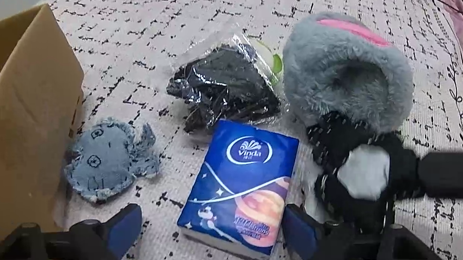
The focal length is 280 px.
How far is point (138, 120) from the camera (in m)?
0.21
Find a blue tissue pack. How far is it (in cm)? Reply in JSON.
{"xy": [235, 202], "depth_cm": 14.1}
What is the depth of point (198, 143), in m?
0.20
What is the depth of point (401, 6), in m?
0.32
